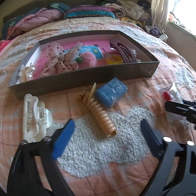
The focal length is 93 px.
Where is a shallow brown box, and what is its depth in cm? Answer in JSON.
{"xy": [82, 78], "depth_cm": 13.9}
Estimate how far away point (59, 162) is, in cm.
8.5
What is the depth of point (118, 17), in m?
1.100
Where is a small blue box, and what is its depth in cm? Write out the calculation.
Location: (111, 93)
Endpoints: (99, 102), (121, 82)
Apparent size = sqrt((121 - 99)^2 + (102 - 82)^2) = 30 px
Real size ≈ 4.6 cm
Depth = focal length * real size / apparent size = 93 * 4.6 / 30 = 14.3 cm
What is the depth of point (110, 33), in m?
0.285
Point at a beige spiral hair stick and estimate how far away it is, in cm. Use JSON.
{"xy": [101, 116], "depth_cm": 12.2}
